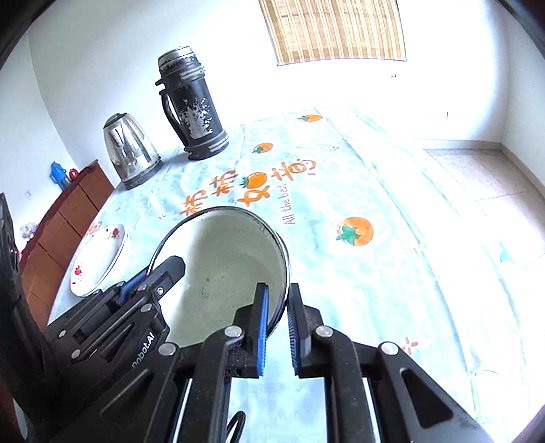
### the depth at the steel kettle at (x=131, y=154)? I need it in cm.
54.4

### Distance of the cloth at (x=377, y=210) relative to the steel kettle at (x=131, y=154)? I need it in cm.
67.6

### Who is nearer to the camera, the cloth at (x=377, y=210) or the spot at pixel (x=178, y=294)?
spot at pixel (x=178, y=294)

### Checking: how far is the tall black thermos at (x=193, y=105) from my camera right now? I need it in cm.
46.7

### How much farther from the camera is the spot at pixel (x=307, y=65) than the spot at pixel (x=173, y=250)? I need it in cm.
125.1

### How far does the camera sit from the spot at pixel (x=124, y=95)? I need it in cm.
139.1

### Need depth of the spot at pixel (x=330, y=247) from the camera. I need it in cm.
26.9

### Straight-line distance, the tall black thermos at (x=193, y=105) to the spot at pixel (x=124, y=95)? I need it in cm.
173.6

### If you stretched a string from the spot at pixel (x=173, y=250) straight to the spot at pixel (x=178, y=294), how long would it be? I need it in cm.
3.4

